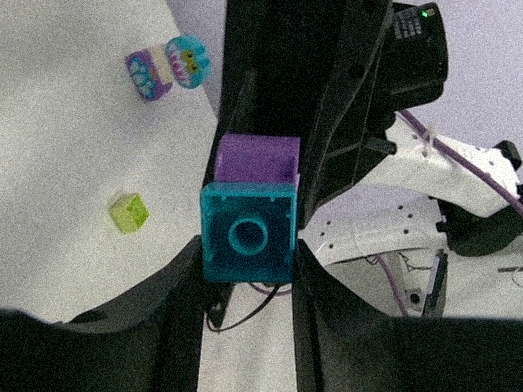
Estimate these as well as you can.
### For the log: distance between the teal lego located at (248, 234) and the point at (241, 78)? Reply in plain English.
The distance of the teal lego located at (248, 234) from the point at (241, 78) is about 7.6 cm.

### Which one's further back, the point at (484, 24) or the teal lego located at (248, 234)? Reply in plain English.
Between the point at (484, 24) and the teal lego located at (248, 234), the more distant from the lens is the point at (484, 24).

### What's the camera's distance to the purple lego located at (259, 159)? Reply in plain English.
The purple lego located at (259, 159) lies at roughly 14.0 cm from the camera.

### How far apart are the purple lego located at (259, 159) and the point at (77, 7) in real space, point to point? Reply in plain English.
The point at (77, 7) lies at a distance from the purple lego located at (259, 159) of about 40.5 cm.

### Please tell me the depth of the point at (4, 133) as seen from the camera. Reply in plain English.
From where the picture was taken, the point at (4, 133) is about 31.3 cm away.

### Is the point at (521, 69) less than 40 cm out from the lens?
Nope.

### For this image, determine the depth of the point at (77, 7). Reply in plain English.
The distance between the lens and the point at (77, 7) is 42.9 cm.

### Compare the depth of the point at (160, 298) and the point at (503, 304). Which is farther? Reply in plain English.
From the camera's viewpoint, the farther of the point at (160, 298) and the point at (503, 304) is the point at (503, 304).

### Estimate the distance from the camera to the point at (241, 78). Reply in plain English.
Looking through the camera, the point at (241, 78) is about 17.1 cm away.

